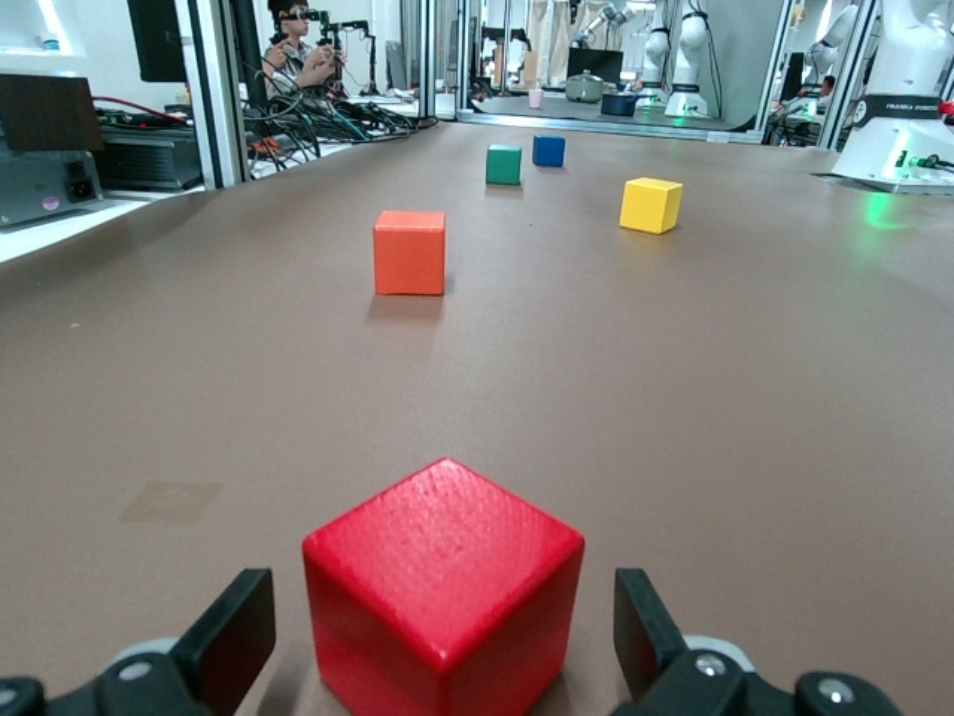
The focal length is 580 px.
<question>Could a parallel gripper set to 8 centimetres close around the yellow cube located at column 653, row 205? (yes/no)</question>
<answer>Yes</answer>
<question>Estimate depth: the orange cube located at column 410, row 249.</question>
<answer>About 40.1 centimetres</answer>
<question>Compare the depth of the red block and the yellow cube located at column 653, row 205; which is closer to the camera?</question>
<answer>The red block</answer>
